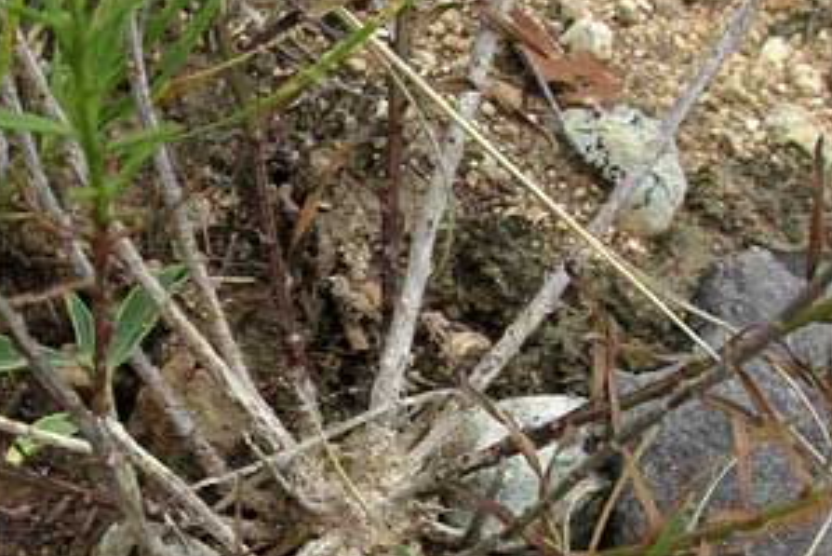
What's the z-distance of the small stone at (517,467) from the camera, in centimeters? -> 69.4 centimeters.
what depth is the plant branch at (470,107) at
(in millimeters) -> 695 millimeters.
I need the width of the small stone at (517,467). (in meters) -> 0.034 meters.
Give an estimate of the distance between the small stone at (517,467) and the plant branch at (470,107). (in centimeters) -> 9.1 centimeters.
